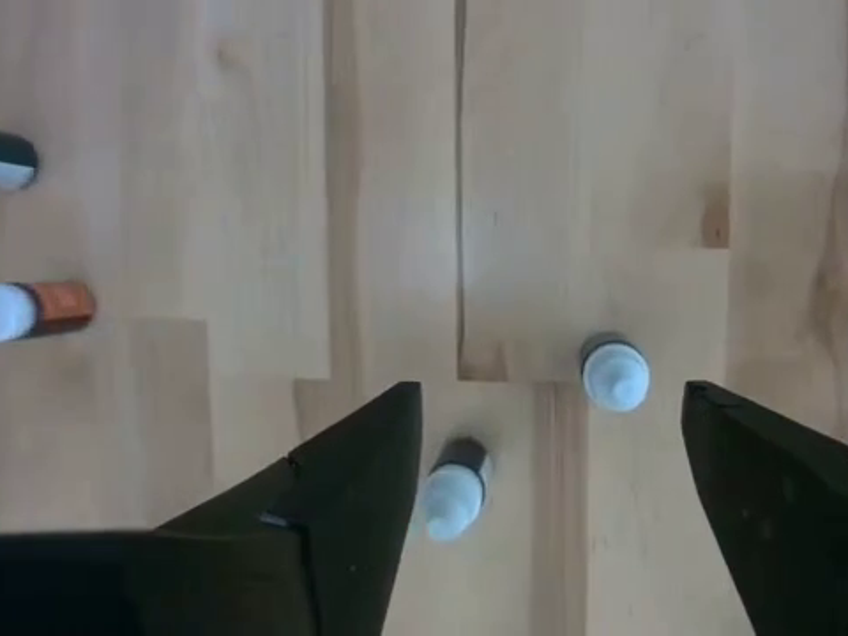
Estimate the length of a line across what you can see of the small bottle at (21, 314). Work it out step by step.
True size ≈ 1.7 cm
Edge pixels: (20, 283), (22, 337)
Apparent size = √((22 - 20)² + (337 - 283)²) = 54 px
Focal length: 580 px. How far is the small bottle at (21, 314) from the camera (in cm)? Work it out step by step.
Depth = focal length × true size / apparent size = 580 × 1.7 / 54 = 18.3 cm
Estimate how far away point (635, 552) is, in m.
0.192
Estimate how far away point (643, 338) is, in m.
0.187
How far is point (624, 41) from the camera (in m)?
0.180
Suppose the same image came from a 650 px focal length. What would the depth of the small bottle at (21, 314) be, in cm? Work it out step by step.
Depth = focal length × true size / apparent size = 650 × 1.7 / 54 = 20.5 cm
